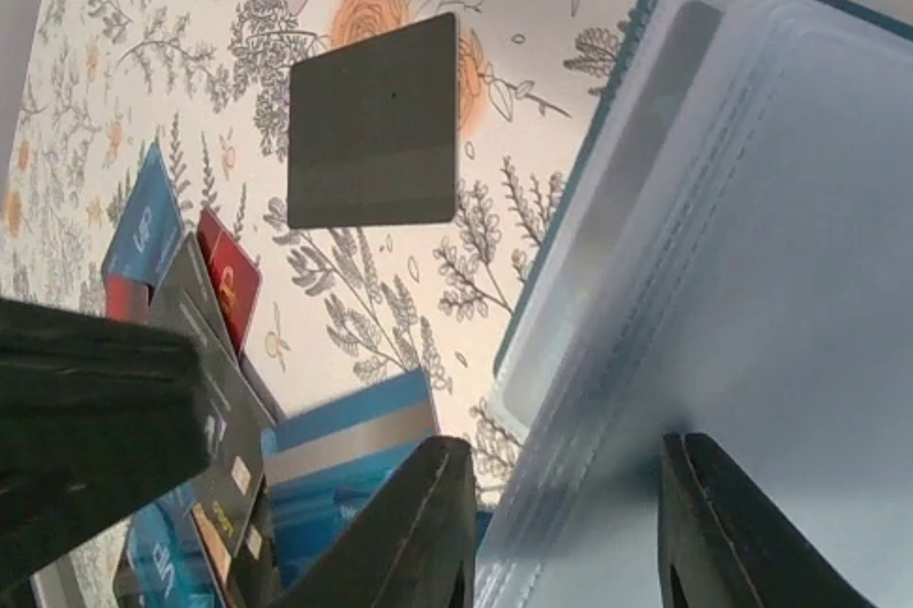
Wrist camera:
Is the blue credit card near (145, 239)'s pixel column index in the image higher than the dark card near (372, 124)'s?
no
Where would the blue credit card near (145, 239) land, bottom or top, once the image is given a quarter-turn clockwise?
top
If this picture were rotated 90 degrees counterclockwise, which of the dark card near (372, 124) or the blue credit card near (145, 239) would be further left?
the dark card
